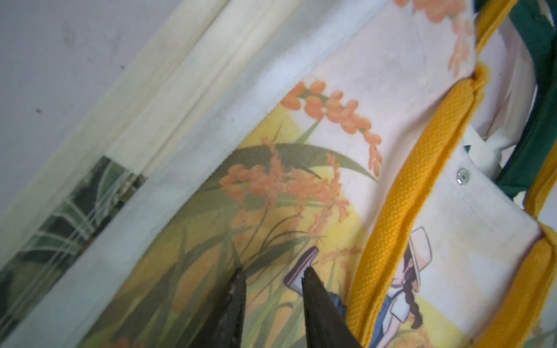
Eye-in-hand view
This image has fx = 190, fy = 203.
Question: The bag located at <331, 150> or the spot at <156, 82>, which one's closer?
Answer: The spot at <156, 82>.

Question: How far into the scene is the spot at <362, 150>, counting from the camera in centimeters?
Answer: 10.9 centimetres.

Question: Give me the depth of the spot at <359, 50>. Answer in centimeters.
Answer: 9.1 centimetres.

